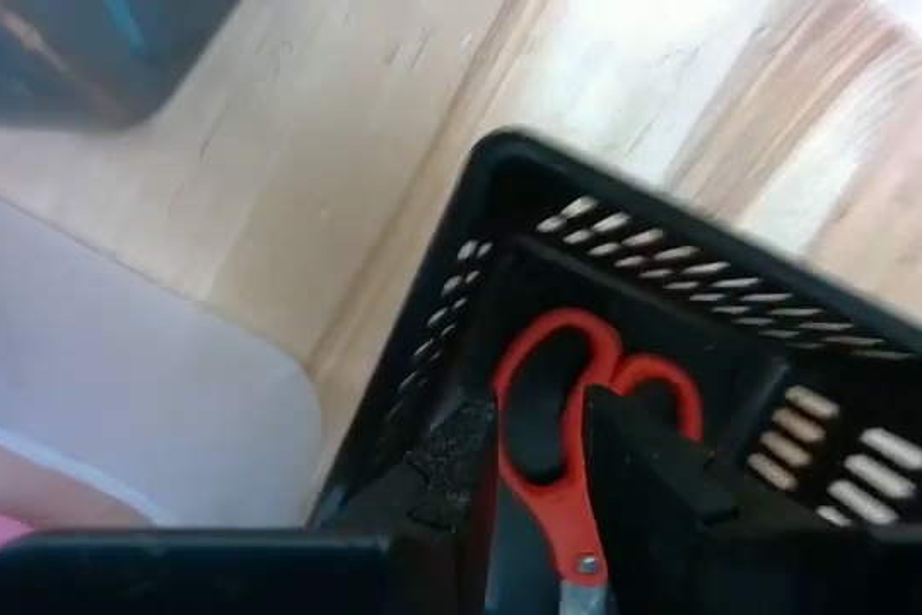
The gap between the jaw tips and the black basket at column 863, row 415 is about 7.6 cm.
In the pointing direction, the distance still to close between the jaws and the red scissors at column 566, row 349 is 3.7 cm.
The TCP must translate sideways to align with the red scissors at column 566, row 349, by 1.0 cm to the right.
